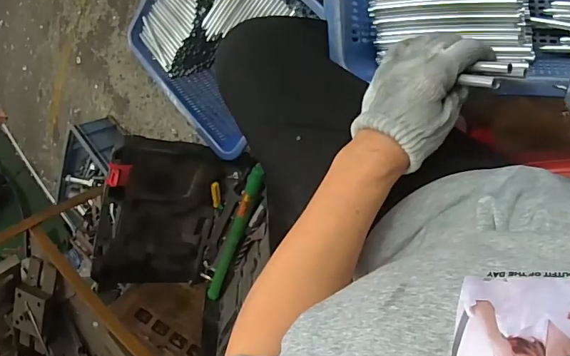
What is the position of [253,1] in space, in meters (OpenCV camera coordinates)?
(-0.077, -0.333, 0.787)

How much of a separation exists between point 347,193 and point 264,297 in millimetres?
101

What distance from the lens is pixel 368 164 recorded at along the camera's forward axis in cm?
33.2

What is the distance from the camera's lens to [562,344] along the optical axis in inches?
5.78

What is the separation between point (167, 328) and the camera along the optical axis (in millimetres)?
988

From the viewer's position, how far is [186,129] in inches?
43.80

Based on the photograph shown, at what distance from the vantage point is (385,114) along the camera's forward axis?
330 millimetres

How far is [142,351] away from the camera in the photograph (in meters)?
0.73

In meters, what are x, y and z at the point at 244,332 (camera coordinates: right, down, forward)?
(-0.035, 0.115, 0.324)

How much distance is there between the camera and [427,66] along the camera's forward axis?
1.046ft

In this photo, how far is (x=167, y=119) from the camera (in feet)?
3.70

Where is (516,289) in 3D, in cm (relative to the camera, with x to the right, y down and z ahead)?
(10.9, 5.1, 18.1)

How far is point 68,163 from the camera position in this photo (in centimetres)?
123.4
